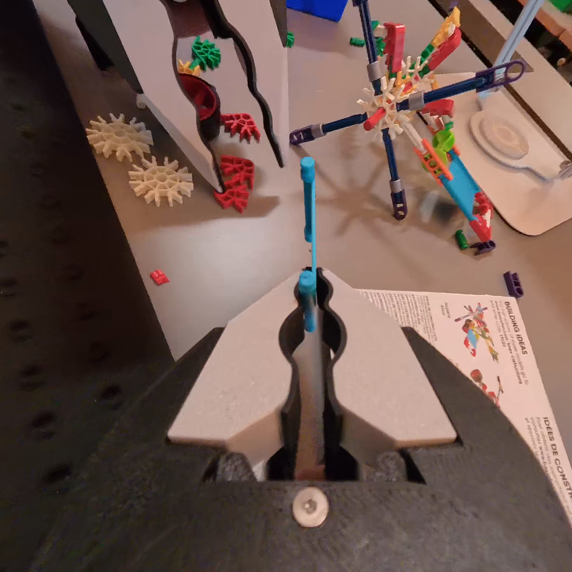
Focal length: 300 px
Measure how far the surface at (10, 171) and the surface at (271, 436) are from each other.
A: 19.6 cm
B: 8.3 cm
C: 30.0 cm
D: 12.8 cm
-> A: 19.6 cm
Measure how far the surface at (497, 163) and the surface at (522, 56) are from each other.
A: 20.3 cm
B: 31.8 cm
-> B: 31.8 cm
Measure how far the surface at (295, 163) and the surface at (295, 57) are from each other.
A: 14.3 cm
B: 28.2 cm
-> A: 14.3 cm
